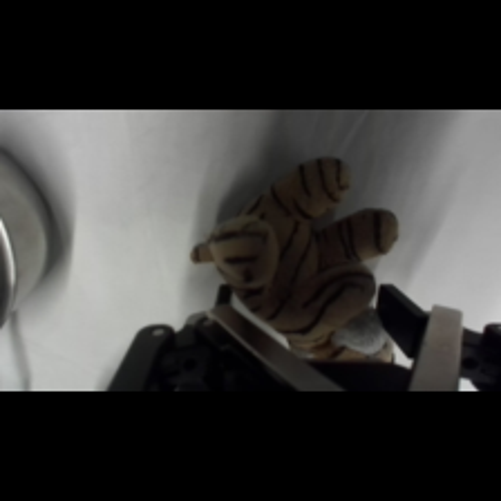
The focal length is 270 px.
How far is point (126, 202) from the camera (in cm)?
16.9
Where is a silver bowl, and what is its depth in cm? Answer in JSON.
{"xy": [21, 260], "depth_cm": 13.6}
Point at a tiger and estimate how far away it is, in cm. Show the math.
Location: (300, 262)
Edge pixels: (255, 199), (366, 310)
Span in pixels = √((366 - 255)² + (310 - 199)²) = 157 px
Actual span ≈ 7.9 cm
Distance from the camera = focal length × actual span / span in pixels = 270 × 7.9 / 157 = 13.6 cm
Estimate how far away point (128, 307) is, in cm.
19.1
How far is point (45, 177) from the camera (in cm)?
16.4
